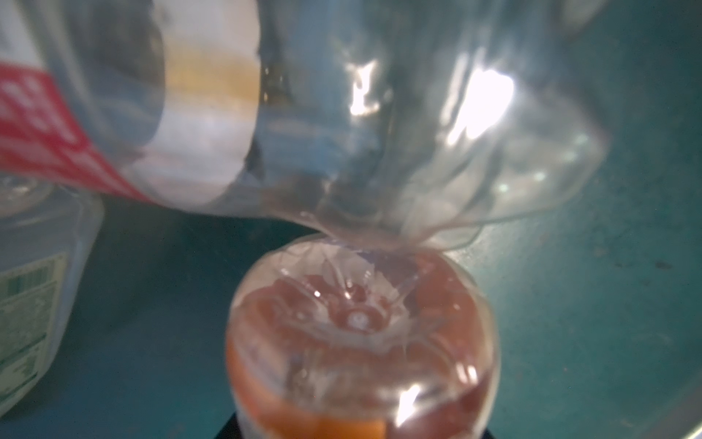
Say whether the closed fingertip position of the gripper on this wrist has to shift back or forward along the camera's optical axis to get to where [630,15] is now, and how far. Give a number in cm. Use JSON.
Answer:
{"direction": "back", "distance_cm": 2.1}

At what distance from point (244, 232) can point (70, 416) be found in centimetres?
13.5

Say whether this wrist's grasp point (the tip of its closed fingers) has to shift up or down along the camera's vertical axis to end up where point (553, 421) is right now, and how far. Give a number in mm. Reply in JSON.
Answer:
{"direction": "down", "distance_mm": 26}

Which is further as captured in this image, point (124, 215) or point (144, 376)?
point (144, 376)

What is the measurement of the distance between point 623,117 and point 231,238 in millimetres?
139

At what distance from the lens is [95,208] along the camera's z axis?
0.090 meters

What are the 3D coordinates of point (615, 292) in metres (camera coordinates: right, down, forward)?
(0.103, 0.019, 0.093)

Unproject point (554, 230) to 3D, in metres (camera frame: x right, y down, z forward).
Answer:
(0.077, -0.003, 0.090)

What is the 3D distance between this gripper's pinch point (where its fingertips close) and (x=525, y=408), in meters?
0.085

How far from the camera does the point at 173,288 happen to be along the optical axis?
101mm

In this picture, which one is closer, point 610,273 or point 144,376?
point 610,273

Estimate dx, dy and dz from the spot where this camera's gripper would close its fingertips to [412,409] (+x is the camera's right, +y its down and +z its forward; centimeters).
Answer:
(1.6, -1.4, -3.7)

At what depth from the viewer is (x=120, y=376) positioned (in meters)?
0.114

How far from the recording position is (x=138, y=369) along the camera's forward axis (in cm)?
11.3

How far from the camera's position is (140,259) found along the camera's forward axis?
0.320 feet

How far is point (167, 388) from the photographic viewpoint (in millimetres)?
115

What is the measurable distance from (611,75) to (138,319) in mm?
193

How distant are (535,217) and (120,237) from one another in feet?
0.509

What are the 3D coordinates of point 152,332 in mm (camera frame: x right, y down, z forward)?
(-84, 38, 107)

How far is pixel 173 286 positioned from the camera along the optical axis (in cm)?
10.0

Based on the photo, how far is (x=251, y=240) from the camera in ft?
0.306

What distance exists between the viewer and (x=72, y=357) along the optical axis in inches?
4.41
